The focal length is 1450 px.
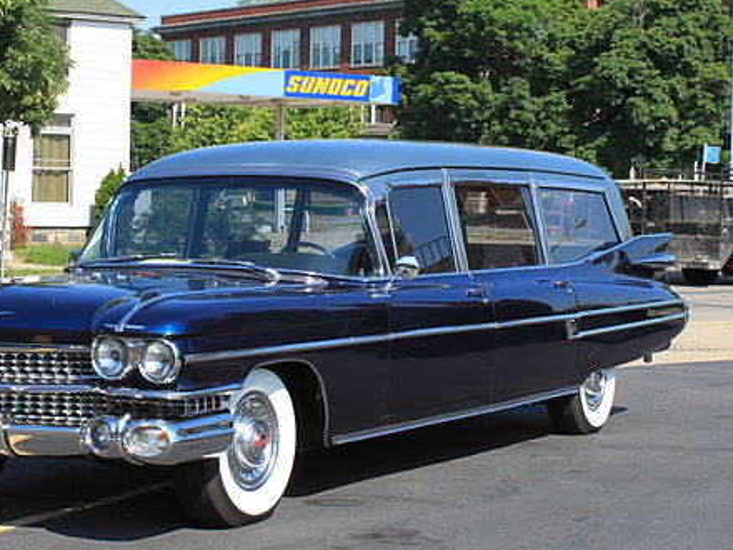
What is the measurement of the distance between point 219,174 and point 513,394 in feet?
7.27

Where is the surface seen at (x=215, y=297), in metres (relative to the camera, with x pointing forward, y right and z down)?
(6.62, -0.69, 0.10)

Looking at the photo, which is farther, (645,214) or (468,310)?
(645,214)

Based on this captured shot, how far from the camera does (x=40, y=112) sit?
88.5 ft

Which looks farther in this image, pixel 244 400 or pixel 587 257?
pixel 587 257

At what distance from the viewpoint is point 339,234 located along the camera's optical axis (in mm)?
7781

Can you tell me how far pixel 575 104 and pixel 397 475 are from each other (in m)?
48.2

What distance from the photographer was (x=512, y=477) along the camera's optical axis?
8.34 m

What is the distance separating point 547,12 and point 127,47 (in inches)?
1038

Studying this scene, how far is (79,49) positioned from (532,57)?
84.4 ft

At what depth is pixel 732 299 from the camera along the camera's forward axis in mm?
27823

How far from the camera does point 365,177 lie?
7925 millimetres

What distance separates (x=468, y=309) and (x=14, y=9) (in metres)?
18.2

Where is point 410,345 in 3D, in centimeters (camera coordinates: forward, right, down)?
(767, 23, 37)

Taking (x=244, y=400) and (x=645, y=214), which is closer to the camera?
(x=244, y=400)

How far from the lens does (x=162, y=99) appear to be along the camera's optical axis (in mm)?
41000

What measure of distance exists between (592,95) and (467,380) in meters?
46.7

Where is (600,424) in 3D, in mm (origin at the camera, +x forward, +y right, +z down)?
(10062, 1614, 1027)

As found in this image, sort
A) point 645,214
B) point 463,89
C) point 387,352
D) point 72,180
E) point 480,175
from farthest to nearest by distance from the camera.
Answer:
point 463,89 > point 72,180 > point 645,214 > point 480,175 > point 387,352

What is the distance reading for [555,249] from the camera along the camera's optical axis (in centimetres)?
941

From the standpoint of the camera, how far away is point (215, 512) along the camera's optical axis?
265 inches

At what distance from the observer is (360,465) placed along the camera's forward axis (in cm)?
865

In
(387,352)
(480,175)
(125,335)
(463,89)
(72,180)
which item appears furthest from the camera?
(463,89)
